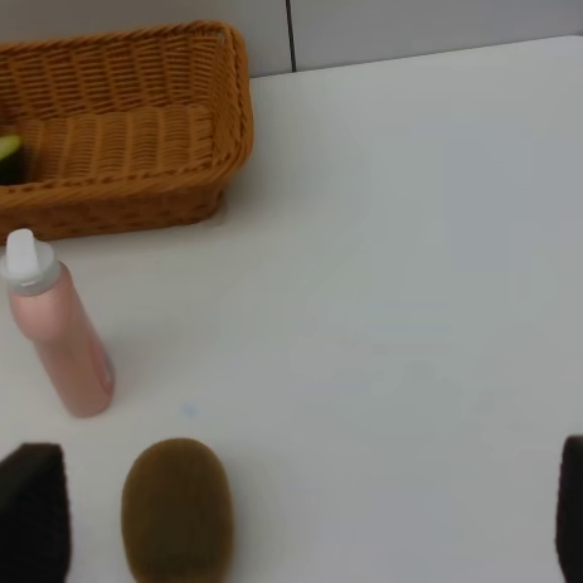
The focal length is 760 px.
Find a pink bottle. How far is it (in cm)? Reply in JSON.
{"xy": [64, 338], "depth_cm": 39.0}
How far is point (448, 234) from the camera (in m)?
0.515
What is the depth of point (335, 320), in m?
0.475
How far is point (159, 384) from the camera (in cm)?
45.5
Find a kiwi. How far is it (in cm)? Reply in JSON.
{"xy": [176, 508], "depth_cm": 36.6}
